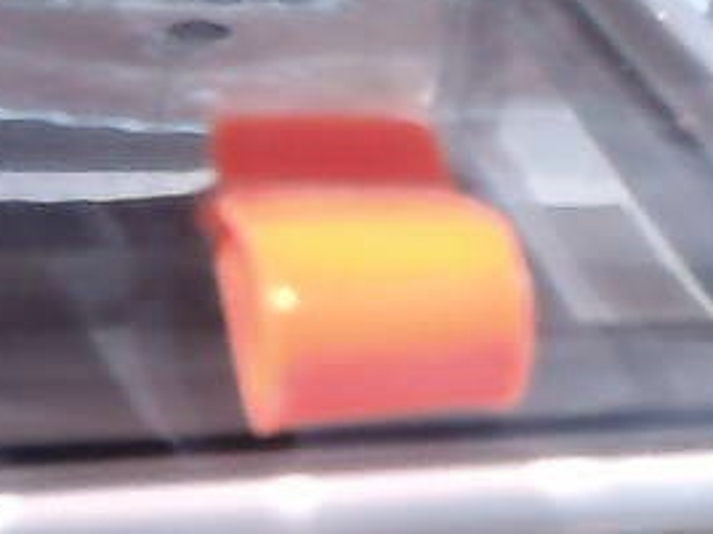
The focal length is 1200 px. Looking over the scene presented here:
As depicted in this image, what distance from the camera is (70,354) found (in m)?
0.105

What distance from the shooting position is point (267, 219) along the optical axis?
0.317 feet

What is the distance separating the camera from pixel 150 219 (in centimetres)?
10.5

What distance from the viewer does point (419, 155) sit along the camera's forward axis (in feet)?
0.331

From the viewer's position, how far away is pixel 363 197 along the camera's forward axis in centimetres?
9.8

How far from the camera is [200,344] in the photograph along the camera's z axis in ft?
0.340

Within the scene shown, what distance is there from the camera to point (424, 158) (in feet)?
0.330

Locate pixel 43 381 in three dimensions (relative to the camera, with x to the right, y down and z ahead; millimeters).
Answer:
(-27, 10, 105)

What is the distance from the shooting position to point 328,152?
101mm

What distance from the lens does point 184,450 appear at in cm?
10.5
